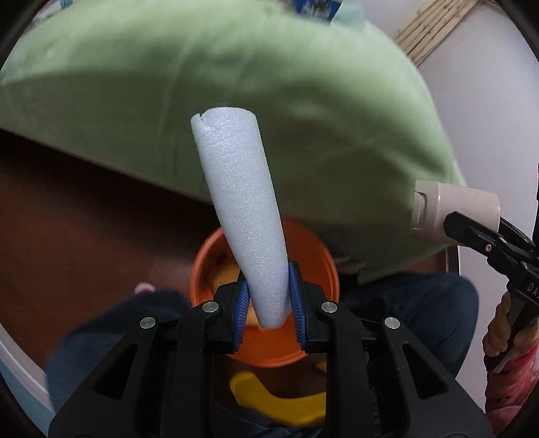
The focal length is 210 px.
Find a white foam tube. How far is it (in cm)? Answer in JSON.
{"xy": [227, 134], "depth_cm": 10.2}
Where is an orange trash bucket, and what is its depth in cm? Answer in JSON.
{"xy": [320, 270], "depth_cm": 36.6}
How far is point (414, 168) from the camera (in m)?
0.21
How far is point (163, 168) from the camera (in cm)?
29.5
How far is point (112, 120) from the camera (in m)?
0.20
